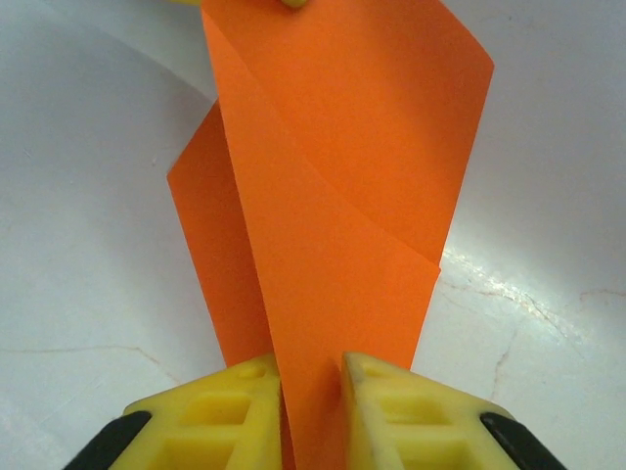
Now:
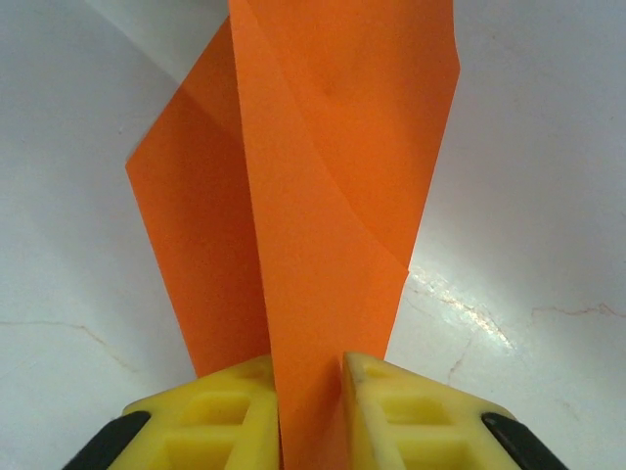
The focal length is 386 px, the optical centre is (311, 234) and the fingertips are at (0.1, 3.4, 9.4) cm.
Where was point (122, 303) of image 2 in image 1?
[172, 322]
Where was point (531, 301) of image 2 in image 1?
[579, 285]
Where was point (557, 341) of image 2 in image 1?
[612, 325]
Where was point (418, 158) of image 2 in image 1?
[443, 155]
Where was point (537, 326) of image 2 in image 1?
[588, 311]
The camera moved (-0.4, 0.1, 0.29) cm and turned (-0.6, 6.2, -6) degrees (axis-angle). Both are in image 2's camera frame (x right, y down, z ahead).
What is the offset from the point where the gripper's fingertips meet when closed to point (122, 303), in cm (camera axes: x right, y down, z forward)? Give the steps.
In image 1: (172, 322)
Lens distortion: small
Corrected for the turn = (172, 322) rotated by (0.6, -6.2, 6) degrees = (114, 304)
Parallax in x = 114 − 122 = -8 px, too small to triangulate
Estimated depth ≈ 10.8 cm
Right of the camera = (x − centre x) × depth / focal length = (122 − 311) × 10.8 / 386 = -5.3 cm
Down from the camera = (y − centre y) × depth / focal length = (303 − 234) × 10.8 / 386 = 1.9 cm
From the fingertips = (right, down, depth) − fingertips = (-5.3, 1.9, 10.8) − (0.1, 3.4, 9.4) = (-5.4, -1.5, 1.4) cm
Between the fingers? no
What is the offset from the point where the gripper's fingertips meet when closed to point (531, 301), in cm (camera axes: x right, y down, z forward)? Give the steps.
In image 1: (579, 285)
Lens distortion: small
Corrected for the turn = (579, 285) rotated by (0.6, -6.2, 6) degrees = (515, 302)
Parallax in x = 515 − 531 = -16 px
Pixels from centre = 515 − 311 = 204 px
Depth = (focal length × move right − pixels from centre × move ahead) / parallax = (386 × (-0.4) − 204 × 0.29) / (-16) = (-154.4 − 59.16) / (-16) = -213.56 / (-16) = 13.3 cm
Right of the camera = (x − centre x) × depth / focal length = (531 − 311) × 13.3 / 386 = 7.6 cm
Down from the camera = (y − centre y) × depth / focal length = (301 − 234) × 13.3 / 386 = 2.3 cm
From the fingertips = (right, down, depth) − fingertips = (7.6, 2.3, 13.3) − (0.1, 3.4, 9.4) = (7.5, -1.1, 3.9) cm
Between the fingers? no
